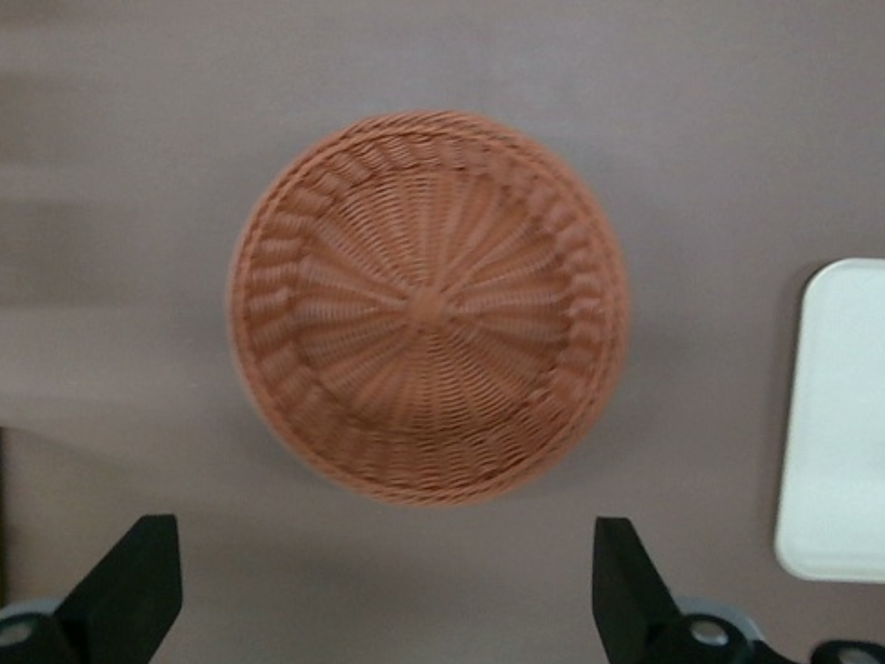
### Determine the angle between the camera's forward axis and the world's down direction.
11°

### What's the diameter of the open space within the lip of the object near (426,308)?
273 mm

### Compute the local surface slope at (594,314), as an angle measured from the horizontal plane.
56°

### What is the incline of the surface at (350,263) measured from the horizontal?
1°

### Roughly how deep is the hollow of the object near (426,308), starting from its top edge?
49 mm

